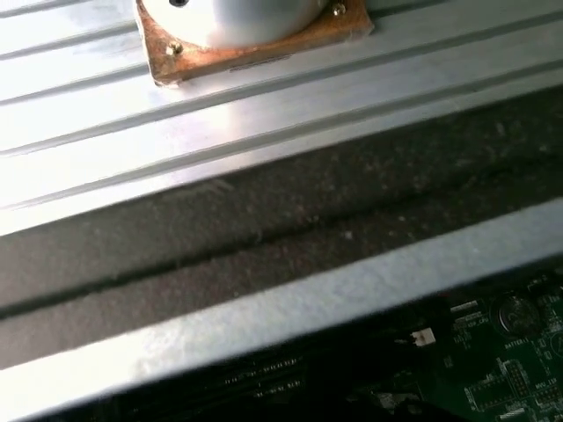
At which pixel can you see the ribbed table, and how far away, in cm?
(264, 114), 23.7 cm

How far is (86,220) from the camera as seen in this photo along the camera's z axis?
3.6cm

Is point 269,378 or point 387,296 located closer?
point 387,296

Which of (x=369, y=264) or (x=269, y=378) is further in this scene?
(x=269, y=378)

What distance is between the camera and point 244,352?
0.034 meters

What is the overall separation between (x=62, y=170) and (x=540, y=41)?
34.7cm

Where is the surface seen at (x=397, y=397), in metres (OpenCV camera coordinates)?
(0.055, 0.088, 0.166)

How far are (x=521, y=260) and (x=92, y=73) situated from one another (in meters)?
0.286

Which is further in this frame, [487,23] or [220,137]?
[487,23]

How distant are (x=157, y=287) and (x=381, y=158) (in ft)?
0.089

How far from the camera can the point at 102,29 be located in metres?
0.258

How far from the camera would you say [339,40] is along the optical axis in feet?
0.819

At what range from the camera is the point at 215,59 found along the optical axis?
23.7 cm

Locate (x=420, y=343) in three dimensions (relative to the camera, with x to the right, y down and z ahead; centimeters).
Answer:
(6.4, 5.9, 15.9)

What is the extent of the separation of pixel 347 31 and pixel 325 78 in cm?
3.8

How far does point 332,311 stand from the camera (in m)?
0.035

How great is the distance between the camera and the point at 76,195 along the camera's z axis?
0.221m

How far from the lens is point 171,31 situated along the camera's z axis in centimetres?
24.0
